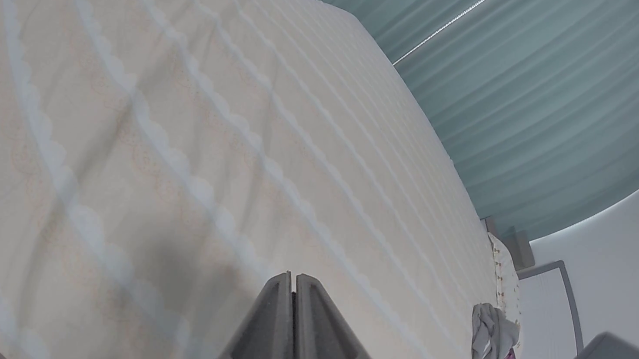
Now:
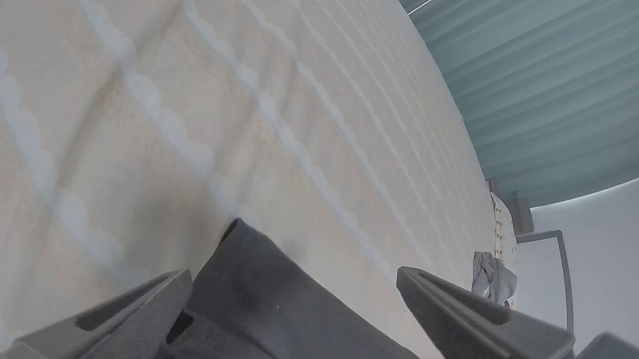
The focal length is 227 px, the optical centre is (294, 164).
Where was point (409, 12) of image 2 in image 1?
[395, 62]
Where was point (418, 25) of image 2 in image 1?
[406, 72]
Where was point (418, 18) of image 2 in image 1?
[406, 64]
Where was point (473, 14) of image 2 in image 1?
[459, 56]
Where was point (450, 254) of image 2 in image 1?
[445, 320]
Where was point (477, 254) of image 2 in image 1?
[476, 307]
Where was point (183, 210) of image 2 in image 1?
[136, 346]
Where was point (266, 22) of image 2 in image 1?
[230, 113]
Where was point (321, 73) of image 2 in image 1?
[292, 164]
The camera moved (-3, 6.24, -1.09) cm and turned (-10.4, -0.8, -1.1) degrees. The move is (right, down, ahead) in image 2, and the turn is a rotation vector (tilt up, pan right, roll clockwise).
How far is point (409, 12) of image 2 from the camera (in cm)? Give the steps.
Same point in image 1: (395, 62)
Lens distortion: too large to triangulate
Depth by eye ≈ 108.8 cm
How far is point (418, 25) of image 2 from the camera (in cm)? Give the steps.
Same point in image 1: (406, 72)
Lens distortion: too large to triangulate
Depth by eye ≈ 110.3 cm
